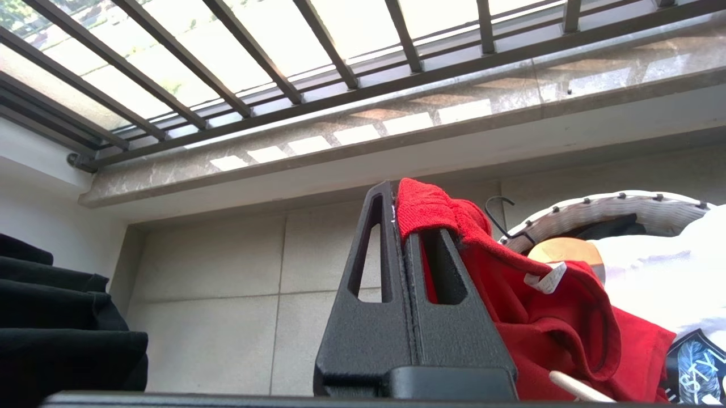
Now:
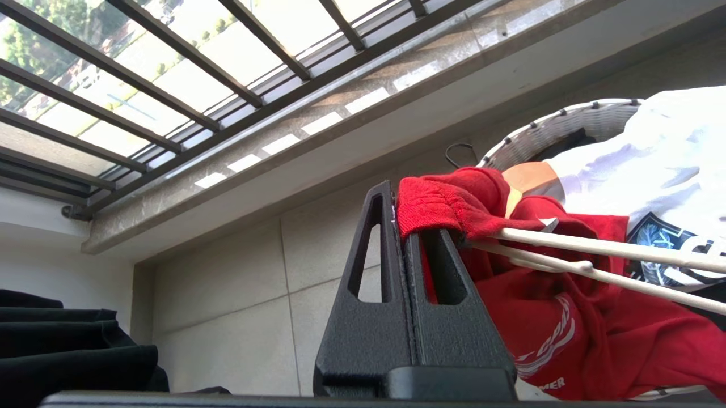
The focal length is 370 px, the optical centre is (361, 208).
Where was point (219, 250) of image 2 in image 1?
[218, 232]
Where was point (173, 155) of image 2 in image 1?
[196, 130]
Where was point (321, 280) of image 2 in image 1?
[315, 289]
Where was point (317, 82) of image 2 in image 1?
[362, 92]
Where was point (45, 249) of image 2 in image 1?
[41, 192]
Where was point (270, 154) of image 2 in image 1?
[296, 154]
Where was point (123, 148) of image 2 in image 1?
[144, 110]
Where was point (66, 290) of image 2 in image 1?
[54, 239]
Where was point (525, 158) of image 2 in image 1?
[565, 228]
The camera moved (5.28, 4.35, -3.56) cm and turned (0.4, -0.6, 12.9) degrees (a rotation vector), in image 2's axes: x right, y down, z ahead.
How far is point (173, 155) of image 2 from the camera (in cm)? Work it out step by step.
In image 1: (196, 130)
Lens distortion: small
Corrected for the turn = (196, 130) rotated by (-0.4, 0.6, -12.9) degrees = (188, 171)
Parallax in y = 171 - 155 = 16 px
Pixels from centre = 171 - 208 = -37 px
Depth = (focal length · move down - pixels from centre · move ahead) / parallax = (370 · 4.35 - (-37) · (-3.56)) / 16 = (1609.5 - 131.72) / 16 = 1477.78 / 16 = 92.4 cm
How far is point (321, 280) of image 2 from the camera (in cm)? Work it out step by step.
In image 1: (315, 289)
Lens distortion: small
Corrected for the turn = (315, 289) rotated by (-0.4, 0.6, -12.9) degrees = (338, 299)
Parallax in y = 299 - 280 = 19 px
Pixels from centre = 299 - 208 = 91 px
Depth = (focal length · move down - pixels from centre · move ahead) / parallax = (370 · 4.35 - 91 · (-3.56)) / 19 = (1609.5 - (-323.96)) / 19 = 1933.46 / 19 = 101.8 cm
